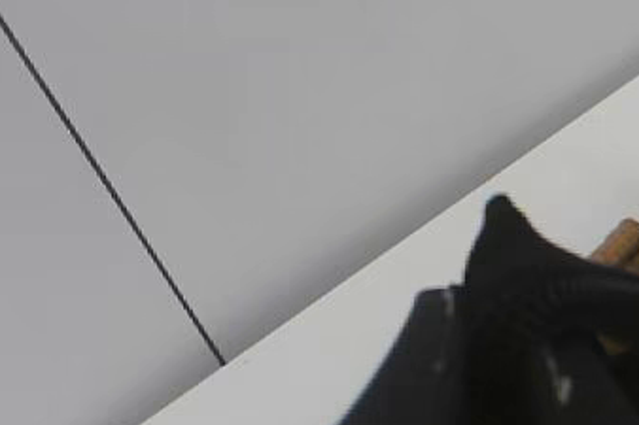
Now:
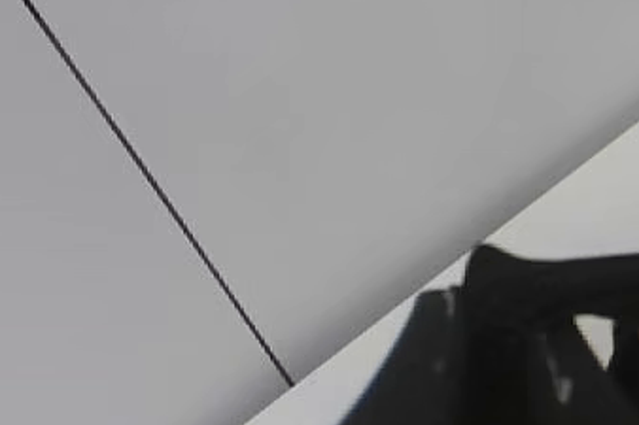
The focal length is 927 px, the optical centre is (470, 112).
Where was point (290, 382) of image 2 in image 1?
[221, 360]
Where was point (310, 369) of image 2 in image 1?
[243, 347]
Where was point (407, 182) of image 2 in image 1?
[354, 159]
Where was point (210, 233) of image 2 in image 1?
[144, 204]
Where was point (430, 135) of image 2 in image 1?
[379, 112]
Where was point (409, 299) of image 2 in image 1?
[350, 279]
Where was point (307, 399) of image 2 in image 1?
[239, 379]
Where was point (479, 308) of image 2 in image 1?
on the gripper
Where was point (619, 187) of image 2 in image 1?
[570, 174]
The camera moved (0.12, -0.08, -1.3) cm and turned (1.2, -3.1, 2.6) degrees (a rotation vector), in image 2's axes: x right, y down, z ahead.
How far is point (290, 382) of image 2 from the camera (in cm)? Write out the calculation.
Same point in image 1: (221, 360)
Lens distortion: small
With the camera's turn undone = (221, 360) rotated by (-1.2, 3.1, -2.6) degrees = (285, 388)
Shift in y = 388 − 382 = 6 px, too small to triangulate
Depth by eye ≈ 46.9 cm
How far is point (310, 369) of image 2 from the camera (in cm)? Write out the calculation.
Same point in image 1: (243, 347)
Lens distortion: small
With the camera's turn undone = (243, 347) rotated by (-1.2, 3.1, -2.6) degrees = (306, 374)
Shift in y = 374 − 369 = 5 px, too small to triangulate
Depth by eye ≈ 47.2 cm
